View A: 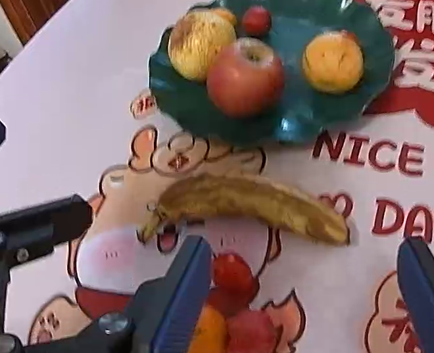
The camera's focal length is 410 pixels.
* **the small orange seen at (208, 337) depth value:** 9.2 inches
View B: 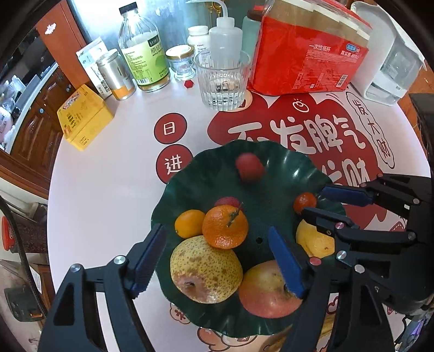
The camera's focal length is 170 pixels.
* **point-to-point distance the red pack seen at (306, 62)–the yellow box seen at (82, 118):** 15.7 inches
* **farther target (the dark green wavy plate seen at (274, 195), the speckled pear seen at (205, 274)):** The dark green wavy plate
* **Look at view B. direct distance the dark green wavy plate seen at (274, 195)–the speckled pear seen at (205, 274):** 5.0 inches
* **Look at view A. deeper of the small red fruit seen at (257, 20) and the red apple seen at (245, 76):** The small red fruit
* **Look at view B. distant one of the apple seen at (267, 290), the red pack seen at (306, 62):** The red pack
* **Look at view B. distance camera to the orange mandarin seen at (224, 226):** 5.1 inches
